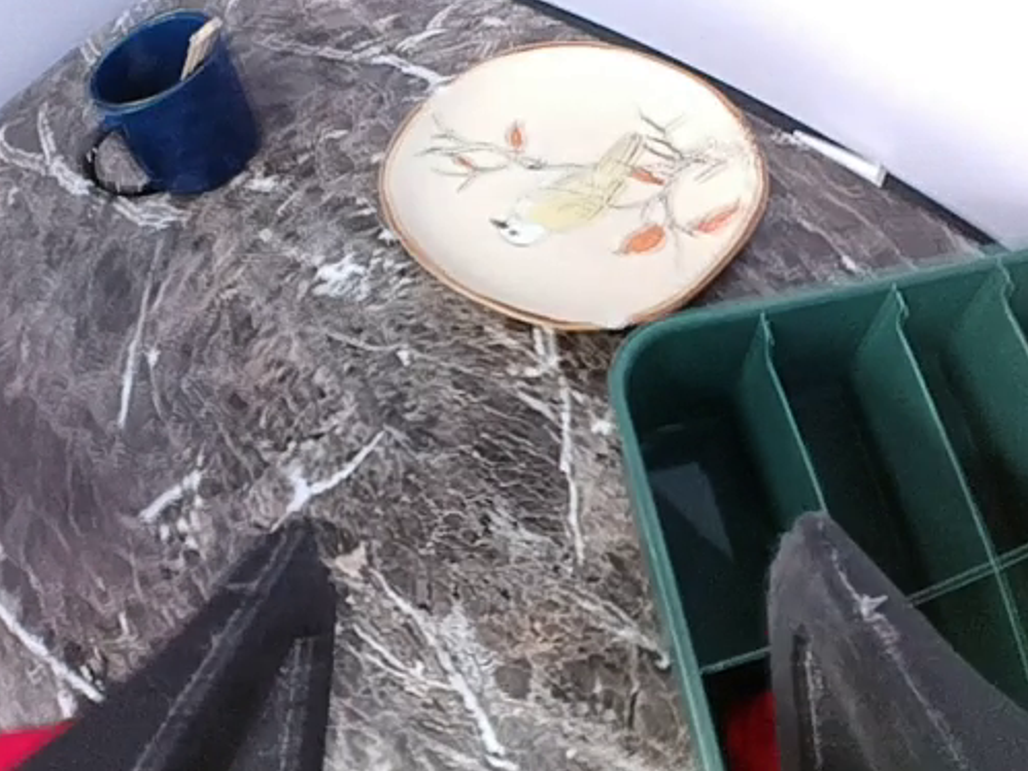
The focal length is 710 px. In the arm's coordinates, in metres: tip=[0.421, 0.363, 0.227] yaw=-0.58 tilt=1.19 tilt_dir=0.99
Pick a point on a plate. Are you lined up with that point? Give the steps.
Plate: at (571, 182)
Spot straight below the gripper: (552, 672)
Gap right in the picture ≈ 0.008 m
Gap up in the picture ≈ 0.243 m
Picture right, in the arm's axes = (cos(yaw), sin(yaw)) = (cos(-0.58), sin(-0.58)) = (0.836, -0.548)
Picture up, in the arm's axes = (-sin(yaw), cos(yaw)) = (0.548, 0.836)
Move = gap right · picture right + gap up · picture up = 0.008 · (0.836, -0.548) + 0.243 · (0.548, 0.836) = (0.140, 0.199) m
Target = tip + move = (0.421, 0.363) + (0.140, 0.199) = (0.561, 0.562) m
Length of the move = √(0.140² + 0.199²) = 0.243 m
Lined up (within 0.02 m)? 0.243 ≥ 0.02, so no
